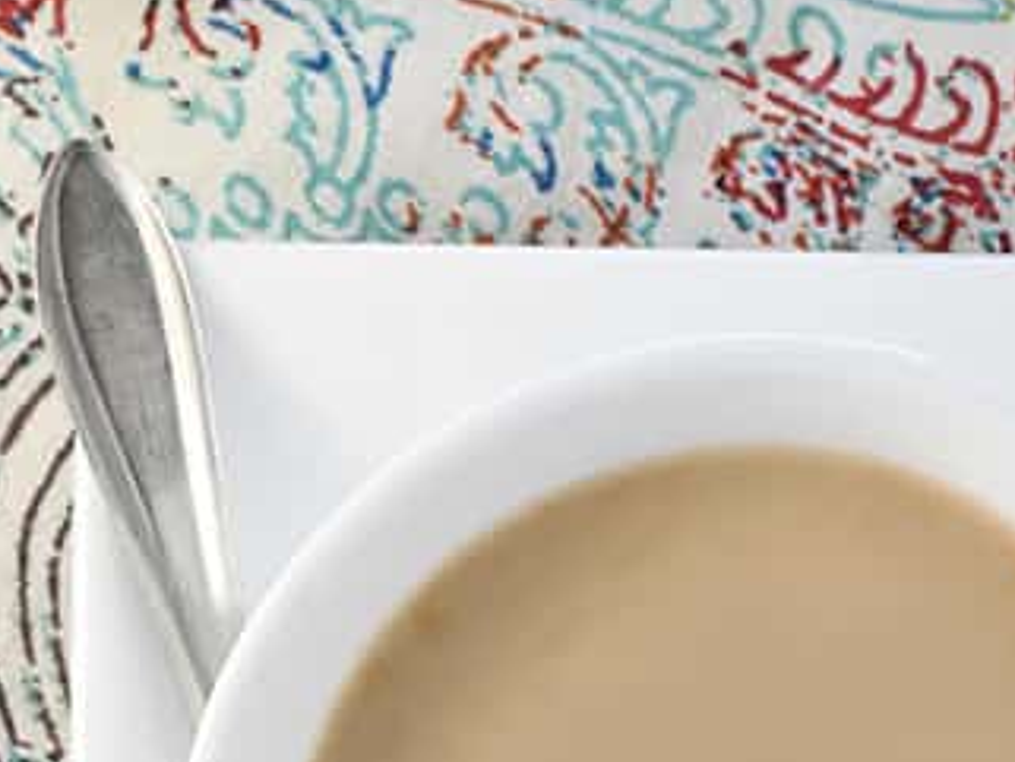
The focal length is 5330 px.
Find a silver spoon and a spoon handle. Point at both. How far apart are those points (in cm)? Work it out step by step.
Silver spoon: at (181, 564), depth ≈ 50.7 cm
Spoon handle: at (137, 390), depth ≈ 51.3 cm
Difference in the image plane ≈ 1.7 cm
Depth difference = 51.3 - 50.7 = 0.6 cm
Straight-line distance = sqrt(difference in the image plane^2 + depth difference^2) = sqrt(1.7^2 + 0.6^2) = 1.8 cm
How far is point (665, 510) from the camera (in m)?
0.482
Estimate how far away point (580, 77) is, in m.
0.546
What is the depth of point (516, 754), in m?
0.483
